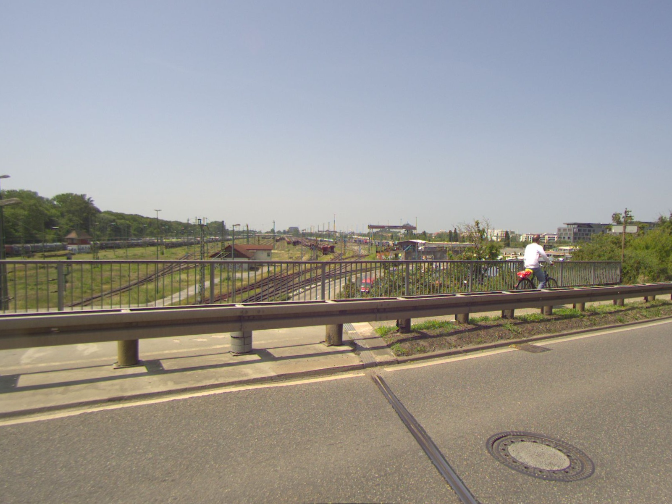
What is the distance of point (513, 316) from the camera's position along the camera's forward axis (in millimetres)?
8014

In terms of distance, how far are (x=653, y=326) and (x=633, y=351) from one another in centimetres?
284

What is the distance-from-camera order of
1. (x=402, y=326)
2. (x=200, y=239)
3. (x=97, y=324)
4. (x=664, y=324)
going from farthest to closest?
(x=200, y=239), (x=664, y=324), (x=402, y=326), (x=97, y=324)

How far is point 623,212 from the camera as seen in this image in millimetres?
46366

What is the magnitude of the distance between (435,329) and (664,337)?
4.44 metres

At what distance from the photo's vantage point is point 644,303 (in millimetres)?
10759

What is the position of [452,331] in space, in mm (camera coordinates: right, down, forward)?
(1977, 1288, 6890)

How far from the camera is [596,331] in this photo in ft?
26.3

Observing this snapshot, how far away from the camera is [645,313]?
9.82 meters

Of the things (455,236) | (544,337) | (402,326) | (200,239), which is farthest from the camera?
(200,239)

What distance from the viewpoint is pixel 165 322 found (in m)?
4.81

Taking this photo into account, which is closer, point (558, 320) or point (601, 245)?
point (558, 320)

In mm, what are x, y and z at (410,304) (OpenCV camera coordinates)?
(1188, 796, 6524)

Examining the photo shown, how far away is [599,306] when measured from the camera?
9887 mm

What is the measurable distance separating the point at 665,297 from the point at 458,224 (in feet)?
30.2

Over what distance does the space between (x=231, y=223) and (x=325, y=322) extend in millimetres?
40343

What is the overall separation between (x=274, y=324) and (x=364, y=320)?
4.43ft

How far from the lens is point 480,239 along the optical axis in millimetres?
20641

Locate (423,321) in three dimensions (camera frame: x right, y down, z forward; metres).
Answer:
(1.57, 1.20, 7.39)

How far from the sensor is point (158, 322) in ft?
15.8

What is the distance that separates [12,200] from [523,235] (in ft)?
53.4

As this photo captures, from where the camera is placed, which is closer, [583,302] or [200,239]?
[583,302]

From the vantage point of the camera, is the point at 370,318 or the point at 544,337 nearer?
the point at 370,318
